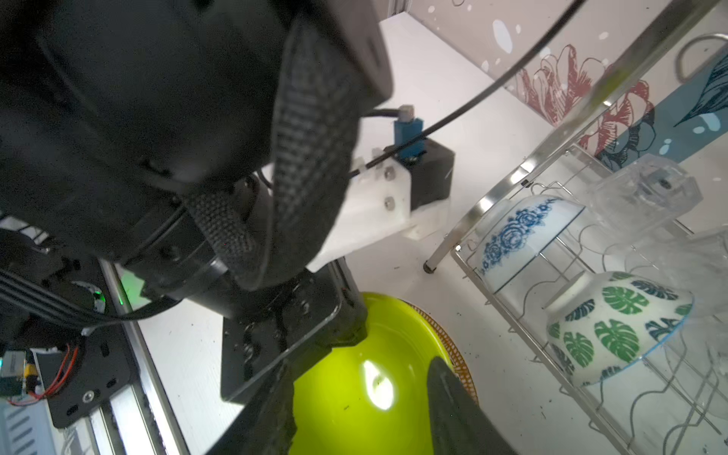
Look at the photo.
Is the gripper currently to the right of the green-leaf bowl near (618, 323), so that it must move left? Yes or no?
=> No.
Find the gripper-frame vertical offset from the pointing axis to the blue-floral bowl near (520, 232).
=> Move 2.2 cm down.
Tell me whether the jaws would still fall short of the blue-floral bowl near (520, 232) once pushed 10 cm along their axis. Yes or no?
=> Yes.
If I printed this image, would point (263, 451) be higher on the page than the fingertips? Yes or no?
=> No.
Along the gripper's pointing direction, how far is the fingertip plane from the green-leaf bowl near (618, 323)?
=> 8.1 cm ahead.
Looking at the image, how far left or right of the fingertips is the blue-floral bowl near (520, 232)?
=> Best guess: 14.2 cm right.
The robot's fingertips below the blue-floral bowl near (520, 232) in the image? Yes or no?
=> Yes.
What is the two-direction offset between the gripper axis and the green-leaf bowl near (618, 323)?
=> It's 20.2 cm right and 6.7 cm down in the gripper's frame.
